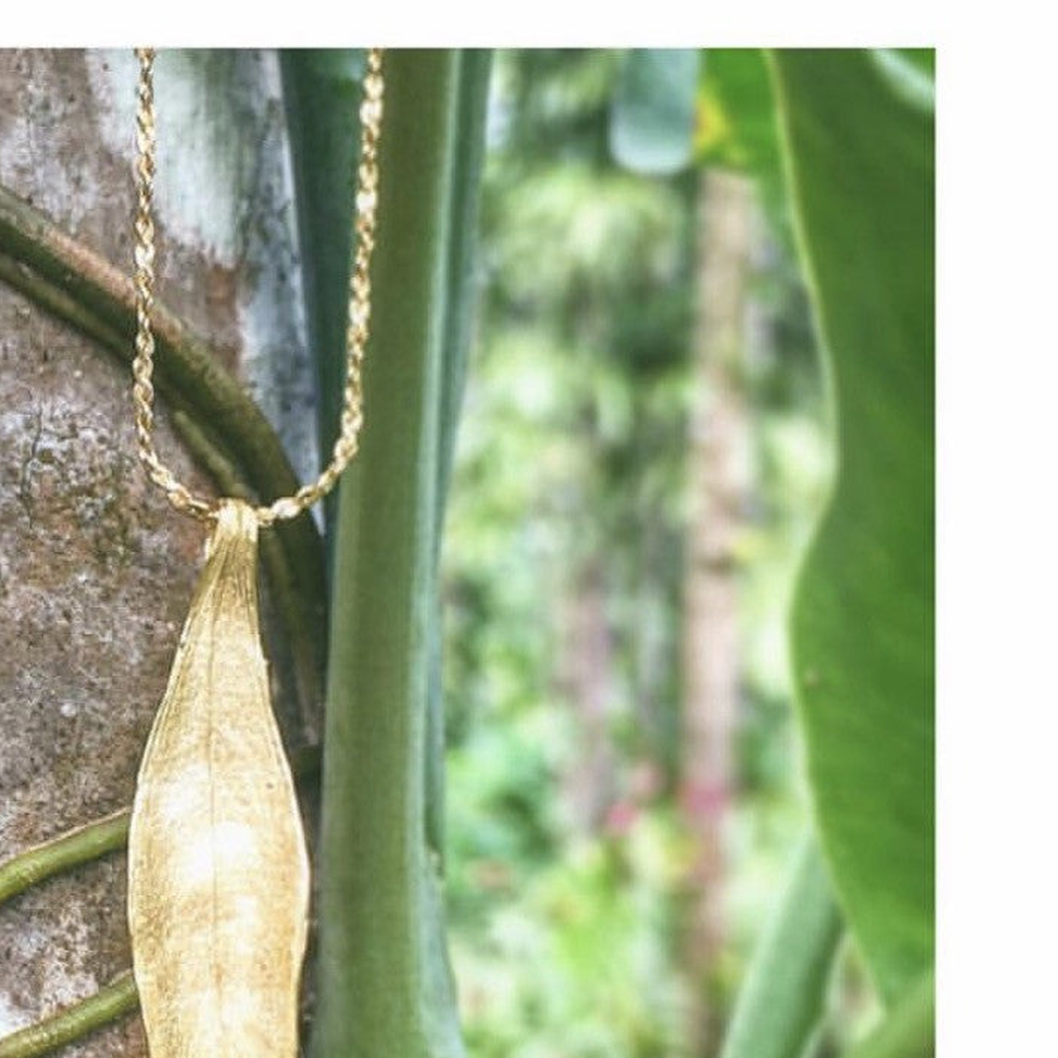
real distance the gold rope chain at pixel (354,299) to the olive leaf necklace at pixel (229,822):
2 inches
